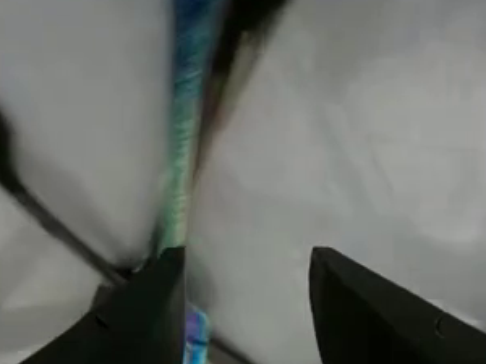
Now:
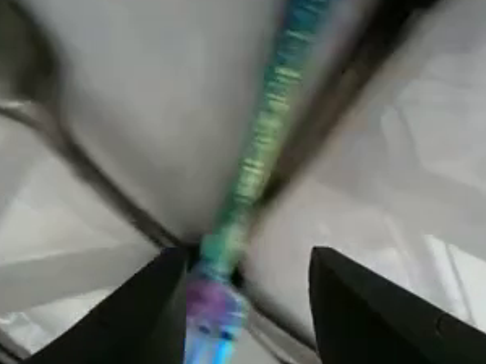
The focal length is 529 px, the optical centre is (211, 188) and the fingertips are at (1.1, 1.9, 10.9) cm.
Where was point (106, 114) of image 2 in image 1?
[53, 174]
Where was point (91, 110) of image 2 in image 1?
[41, 171]
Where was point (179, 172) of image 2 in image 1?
[116, 217]
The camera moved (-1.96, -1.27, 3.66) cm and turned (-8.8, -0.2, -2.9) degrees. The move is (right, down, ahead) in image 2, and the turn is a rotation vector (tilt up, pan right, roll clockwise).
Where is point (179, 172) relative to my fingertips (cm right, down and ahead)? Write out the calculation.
In image 1: (116, 217)
Lens distortion: small
With the camera's turn undone = (116, 217) rotated by (8.8, 0.2, 2.9) degrees = (118, 131)
Shift in x = 118 − 179 = -61 px
Pixels from centre = 118 − 211 = -93 px
Depth = (focal length × move right − pixels from centre × move ahead) ÷ shift = (529 × (-1.96) − (-93) × 3.66) ÷ (-61) = (-1036.84 − (-340.38)) ÷ (-61) = -696.46 ÷ (-61) = 11.4 cm
Right of the camera = (x − centre x) × depth ÷ focal length = (179 − 211) × 11.4 ÷ 529 = -0.7 cm
Down from the camera = (y − centre y) × depth ÷ focal length = (172 − 188) × 11.4 ÷ 529 = -0.3 cm
From the fingertips = (right, down, depth) − fingertips = (-0.7, -0.3, 11.4) − (1.1, 1.9, 10.9) = (-1.8, -2.2, 0.5) cm
Would the fingertips close on that exact spot? no
